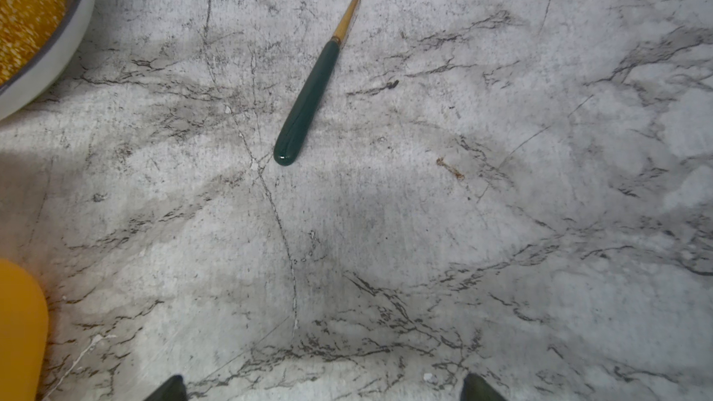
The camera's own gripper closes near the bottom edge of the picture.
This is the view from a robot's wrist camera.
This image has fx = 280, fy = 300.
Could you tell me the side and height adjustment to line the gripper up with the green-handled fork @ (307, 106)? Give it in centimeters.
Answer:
left by 1.2, up by 7.5
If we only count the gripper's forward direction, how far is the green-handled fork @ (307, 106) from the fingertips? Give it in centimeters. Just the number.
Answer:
12.7
